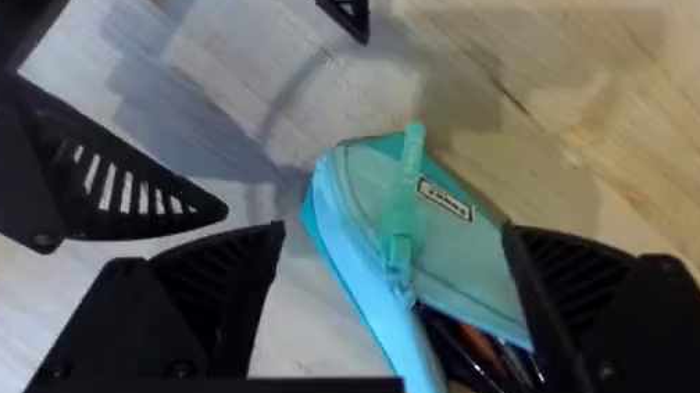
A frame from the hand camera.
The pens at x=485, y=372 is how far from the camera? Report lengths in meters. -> 0.271 m
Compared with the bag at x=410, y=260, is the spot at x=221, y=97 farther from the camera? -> Yes
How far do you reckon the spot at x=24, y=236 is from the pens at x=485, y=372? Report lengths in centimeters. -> 22.0 cm
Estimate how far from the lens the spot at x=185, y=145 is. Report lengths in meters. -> 0.299 m
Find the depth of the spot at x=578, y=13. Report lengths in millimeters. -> 258 mm
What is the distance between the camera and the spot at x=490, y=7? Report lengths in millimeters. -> 262 mm
